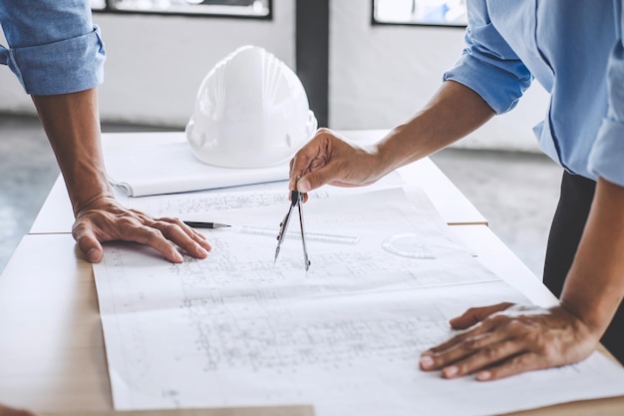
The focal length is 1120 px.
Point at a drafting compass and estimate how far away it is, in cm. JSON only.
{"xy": [284, 226], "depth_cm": 160.9}
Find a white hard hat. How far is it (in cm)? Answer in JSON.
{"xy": [249, 112], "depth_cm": 196.3}
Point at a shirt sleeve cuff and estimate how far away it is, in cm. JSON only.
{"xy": [60, 65], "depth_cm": 174.1}
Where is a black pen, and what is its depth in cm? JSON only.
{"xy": [205, 224], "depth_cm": 174.3}
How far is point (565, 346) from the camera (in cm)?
137.3
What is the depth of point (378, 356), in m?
1.38
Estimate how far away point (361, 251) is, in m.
1.66
